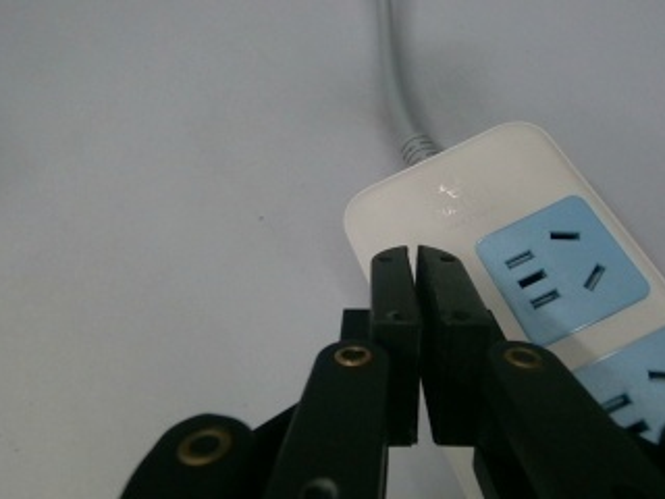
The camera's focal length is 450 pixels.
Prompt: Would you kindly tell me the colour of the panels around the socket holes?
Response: The panels around the socket holes are light blue.

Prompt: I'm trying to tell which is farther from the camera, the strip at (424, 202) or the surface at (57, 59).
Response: surface at (57, 59)

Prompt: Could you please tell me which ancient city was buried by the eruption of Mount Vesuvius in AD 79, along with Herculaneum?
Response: Pompeii was buried by the eruption of Mount Vesuvius in AD 79.

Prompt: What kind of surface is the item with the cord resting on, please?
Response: A plain, light grey surface

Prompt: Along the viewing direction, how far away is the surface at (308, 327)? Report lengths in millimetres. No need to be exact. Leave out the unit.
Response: 159

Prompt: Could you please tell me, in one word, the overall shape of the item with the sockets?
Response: Rectangular

